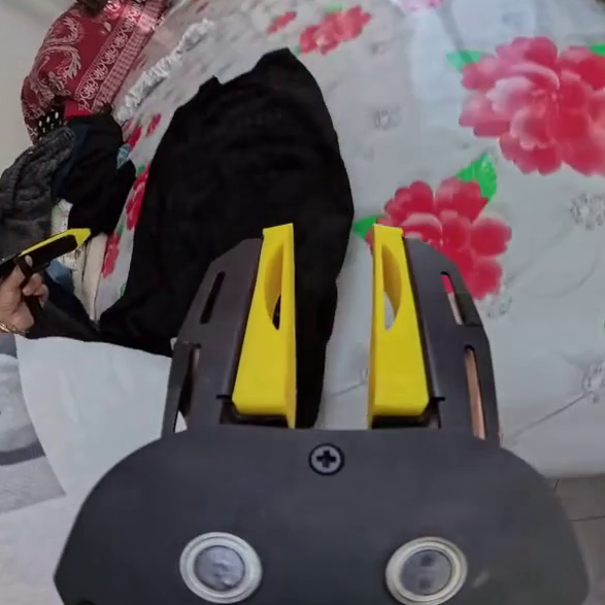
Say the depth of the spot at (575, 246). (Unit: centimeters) 16.6cm
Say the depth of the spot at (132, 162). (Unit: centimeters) 64.6cm
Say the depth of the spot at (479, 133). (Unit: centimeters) 21.3cm
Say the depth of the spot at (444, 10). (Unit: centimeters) 22.6cm
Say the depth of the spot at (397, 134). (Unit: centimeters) 26.2cm
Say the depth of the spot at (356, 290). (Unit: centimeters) 27.1cm
